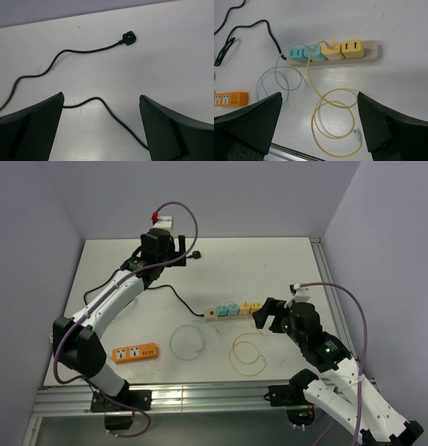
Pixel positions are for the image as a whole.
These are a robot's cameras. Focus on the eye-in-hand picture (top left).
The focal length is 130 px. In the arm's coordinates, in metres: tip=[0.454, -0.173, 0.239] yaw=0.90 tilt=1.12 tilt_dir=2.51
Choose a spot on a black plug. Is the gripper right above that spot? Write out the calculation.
Black plug: at (129, 37)
Spot straight below the gripper: (111, 106)
Error right in the image ~ 0.055 m
Error up in the image ~ 0.199 m
Image right, in the arm's axes = (cos(yaw), sin(yaw)) = (cos(0.90), sin(0.90)) = (0.622, 0.783)
Image up, in the arm's axes = (-sin(yaw), cos(yaw)) = (-0.783, 0.622)
Move = error right * image right + error up * image up = 0.055 * (0.622, 0.783) + 0.199 * (-0.783, 0.622) = (-0.122, 0.167) m
Goal = tip + move = (0.454, -0.173) + (-0.122, 0.167) = (0.332, -0.006) m
Distance to move = sqrt((-0.122)**2 + 0.167**2) = 0.207 m
Lined up (within 0.02 m)? 0.207 >= 0.02, so no
